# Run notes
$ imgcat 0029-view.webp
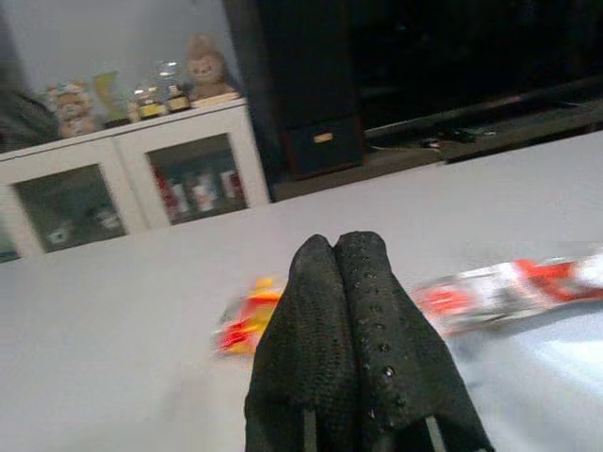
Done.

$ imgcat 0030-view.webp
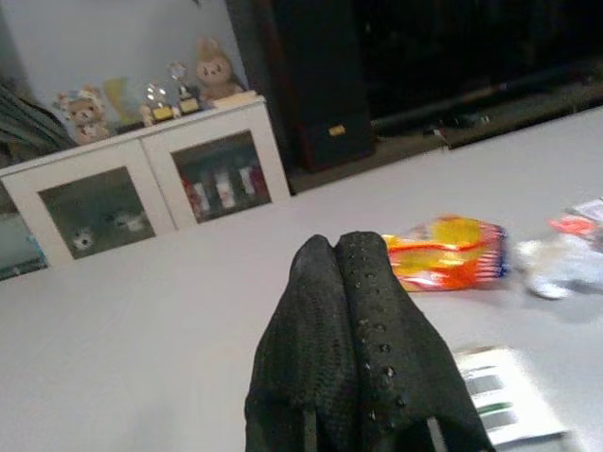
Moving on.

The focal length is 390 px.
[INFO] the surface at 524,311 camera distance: 0.30 m
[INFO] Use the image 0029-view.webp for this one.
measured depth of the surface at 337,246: 0.10 m
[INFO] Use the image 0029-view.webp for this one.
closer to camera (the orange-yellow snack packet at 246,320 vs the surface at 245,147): the orange-yellow snack packet at 246,320
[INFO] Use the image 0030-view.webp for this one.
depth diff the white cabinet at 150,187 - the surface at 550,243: 0.79 m
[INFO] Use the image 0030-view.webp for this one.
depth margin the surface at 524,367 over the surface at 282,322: 0.18 m
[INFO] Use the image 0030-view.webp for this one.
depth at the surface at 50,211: 1.06 m
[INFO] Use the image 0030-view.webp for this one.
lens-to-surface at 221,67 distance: 1.30 m
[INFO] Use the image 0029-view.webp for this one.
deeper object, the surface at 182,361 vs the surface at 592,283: the surface at 182,361
